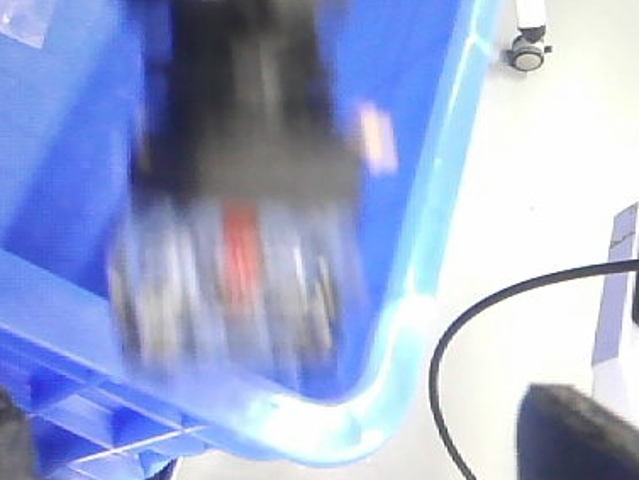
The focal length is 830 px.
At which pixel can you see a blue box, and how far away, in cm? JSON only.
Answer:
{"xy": [407, 343], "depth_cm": 20.7}

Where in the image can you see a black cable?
(434, 370)

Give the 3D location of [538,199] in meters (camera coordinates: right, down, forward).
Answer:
(0.323, -0.060, 1.267)

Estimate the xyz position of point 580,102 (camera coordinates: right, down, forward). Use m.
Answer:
(0.410, -0.216, 1.358)

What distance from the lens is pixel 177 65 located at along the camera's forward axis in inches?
4.59

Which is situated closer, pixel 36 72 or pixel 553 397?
pixel 553 397

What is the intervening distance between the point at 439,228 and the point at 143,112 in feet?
0.395

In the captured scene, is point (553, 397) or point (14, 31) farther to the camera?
point (14, 31)

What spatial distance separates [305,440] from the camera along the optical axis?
182 millimetres

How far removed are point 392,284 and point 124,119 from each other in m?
0.187

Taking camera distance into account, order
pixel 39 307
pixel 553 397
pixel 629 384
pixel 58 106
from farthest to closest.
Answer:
pixel 629 384, pixel 58 106, pixel 39 307, pixel 553 397

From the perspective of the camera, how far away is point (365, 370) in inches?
7.79

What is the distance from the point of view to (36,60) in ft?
1.124

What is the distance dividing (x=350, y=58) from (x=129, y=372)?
0.640ft

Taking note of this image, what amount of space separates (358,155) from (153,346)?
0.135 feet

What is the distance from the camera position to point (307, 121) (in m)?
0.119

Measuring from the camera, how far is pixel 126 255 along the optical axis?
0.120 metres

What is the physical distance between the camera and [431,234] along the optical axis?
223 millimetres

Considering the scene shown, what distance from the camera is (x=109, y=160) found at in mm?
344
